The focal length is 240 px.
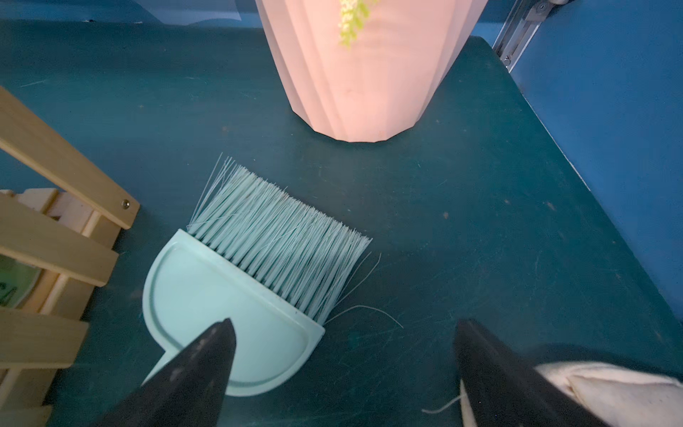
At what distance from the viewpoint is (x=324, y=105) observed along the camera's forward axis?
0.644 feet

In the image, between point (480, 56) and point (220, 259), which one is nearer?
point (220, 259)

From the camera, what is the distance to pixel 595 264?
191 mm

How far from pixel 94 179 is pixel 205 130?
10.1cm

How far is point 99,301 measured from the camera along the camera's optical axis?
0.498 feet

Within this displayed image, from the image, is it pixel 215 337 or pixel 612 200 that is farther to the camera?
pixel 612 200

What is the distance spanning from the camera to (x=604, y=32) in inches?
10.58

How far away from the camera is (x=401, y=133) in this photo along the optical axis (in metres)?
0.251

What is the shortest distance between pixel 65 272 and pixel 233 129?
0.507ft

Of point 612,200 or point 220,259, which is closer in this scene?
point 220,259

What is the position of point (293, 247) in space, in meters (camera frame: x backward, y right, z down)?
(-0.177, -0.036, 0.032)

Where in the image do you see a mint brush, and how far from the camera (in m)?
(237, 295), 0.154 m

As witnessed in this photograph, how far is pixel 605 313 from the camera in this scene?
0.565 ft

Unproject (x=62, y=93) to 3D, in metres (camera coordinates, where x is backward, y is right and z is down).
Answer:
(-0.248, -0.291, -0.103)

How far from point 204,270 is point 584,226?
30.8cm

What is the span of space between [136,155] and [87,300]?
0.391 ft

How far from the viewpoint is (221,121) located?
0.798ft

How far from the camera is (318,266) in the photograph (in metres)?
0.173
